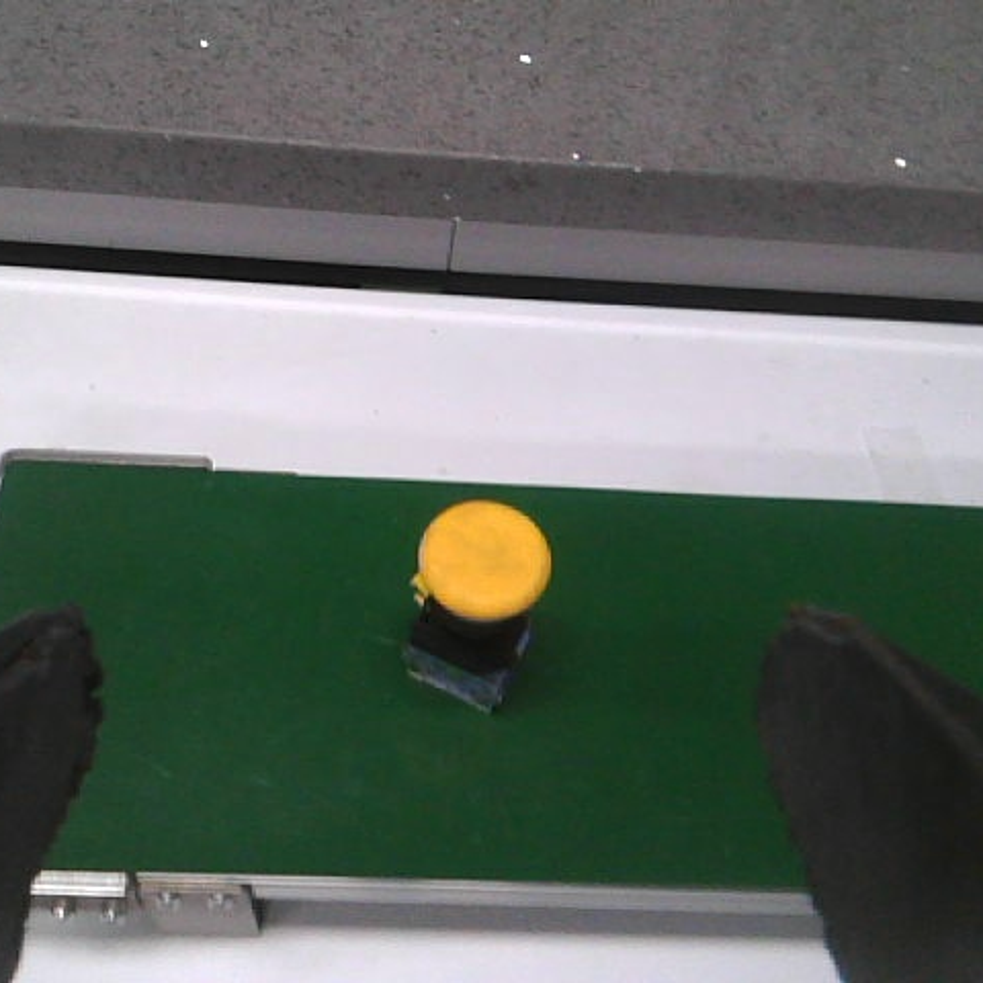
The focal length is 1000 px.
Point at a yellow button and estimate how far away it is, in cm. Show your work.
Position in the image: (486, 562)
Opposite edges: (418, 560), (549, 560)
Size in the image = 549 − 418 = 131 px
Actual size ≈ 3.8 cm
Distance from the camera = focal length × actual size ÷ size in the image = 1000 × 3.8 ÷ 131 = 29.0 cm
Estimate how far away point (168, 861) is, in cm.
30.0
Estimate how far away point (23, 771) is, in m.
0.086
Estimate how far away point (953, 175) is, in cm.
47.9
